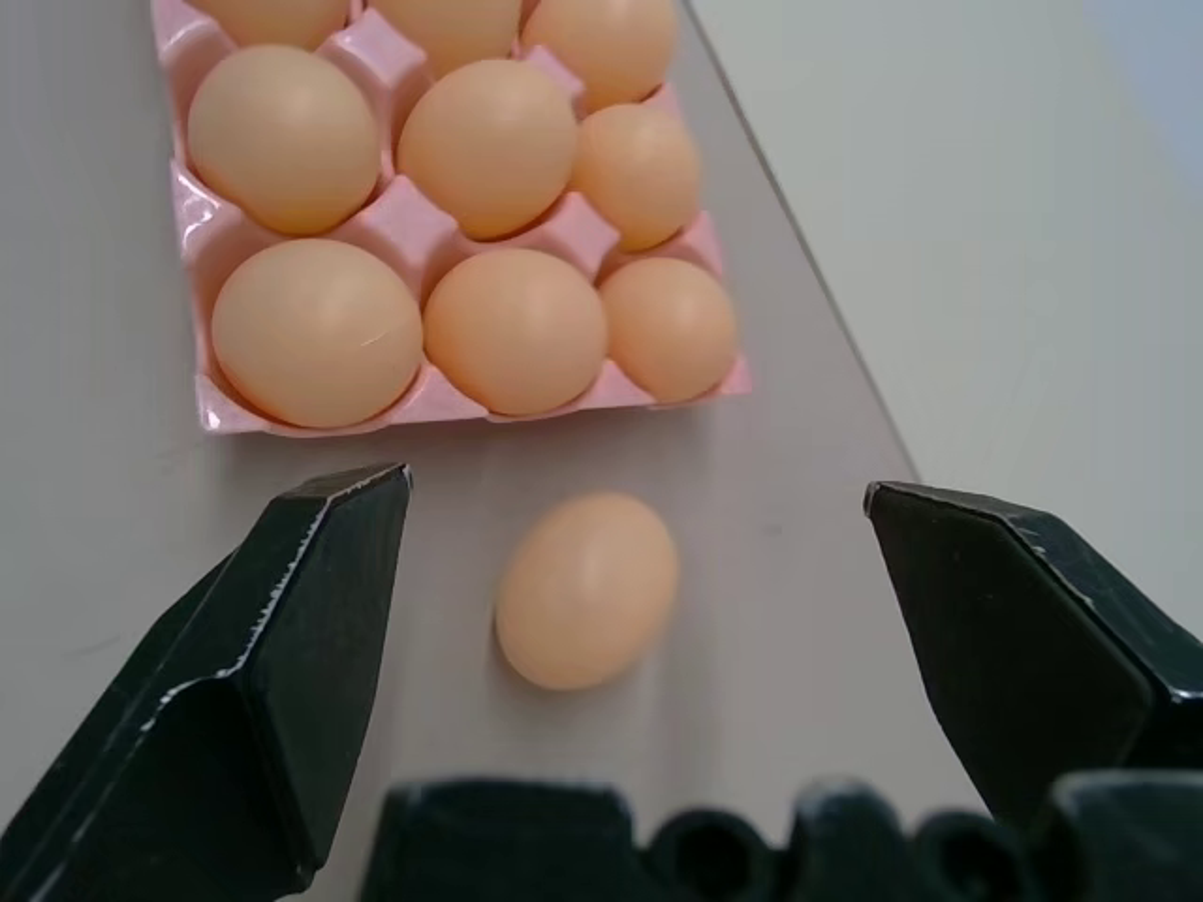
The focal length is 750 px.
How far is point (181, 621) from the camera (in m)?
0.061
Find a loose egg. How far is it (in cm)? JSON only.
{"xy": [589, 589], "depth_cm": 16.2}
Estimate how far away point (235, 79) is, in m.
0.150
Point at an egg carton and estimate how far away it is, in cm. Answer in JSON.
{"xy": [452, 403], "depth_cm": 16.3}
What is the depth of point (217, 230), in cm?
15.1
